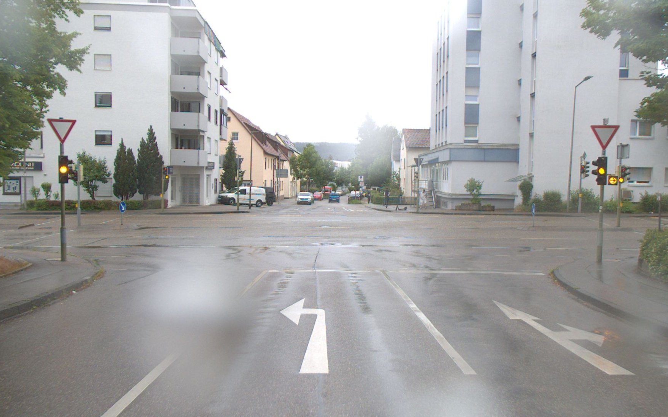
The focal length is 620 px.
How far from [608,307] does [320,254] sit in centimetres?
1228

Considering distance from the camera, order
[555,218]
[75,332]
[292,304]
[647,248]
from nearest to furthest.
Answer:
1. [75,332]
2. [292,304]
3. [647,248]
4. [555,218]

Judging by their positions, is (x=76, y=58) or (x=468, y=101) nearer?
(x=76, y=58)

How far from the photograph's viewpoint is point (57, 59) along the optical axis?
18015 millimetres

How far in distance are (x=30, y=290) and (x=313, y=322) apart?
5.74m

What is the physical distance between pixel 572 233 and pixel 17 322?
26.0m

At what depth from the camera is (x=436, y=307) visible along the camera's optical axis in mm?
9709

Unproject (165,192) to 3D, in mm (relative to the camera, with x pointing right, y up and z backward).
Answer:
(-12544, 1159, -46373)

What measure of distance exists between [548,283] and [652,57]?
209 inches

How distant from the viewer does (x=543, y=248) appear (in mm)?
23409

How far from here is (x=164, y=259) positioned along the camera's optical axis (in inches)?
758

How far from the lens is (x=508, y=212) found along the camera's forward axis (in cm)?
4171

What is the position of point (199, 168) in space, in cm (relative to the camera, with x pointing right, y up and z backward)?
(-1137, 325, -5228)

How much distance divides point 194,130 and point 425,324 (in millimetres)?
46315

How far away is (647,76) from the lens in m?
14.6

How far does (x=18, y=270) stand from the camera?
48.3 feet

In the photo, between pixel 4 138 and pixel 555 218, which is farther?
pixel 555 218

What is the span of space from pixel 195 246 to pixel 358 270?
35.6 ft

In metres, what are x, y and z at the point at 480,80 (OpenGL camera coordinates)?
(11.74, 9.77, -49.24)

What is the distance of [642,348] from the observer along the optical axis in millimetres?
6893

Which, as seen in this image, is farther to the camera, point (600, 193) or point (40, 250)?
point (600, 193)

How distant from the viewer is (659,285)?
1186cm

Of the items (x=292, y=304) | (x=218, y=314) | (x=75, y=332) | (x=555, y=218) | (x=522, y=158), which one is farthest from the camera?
(x=522, y=158)
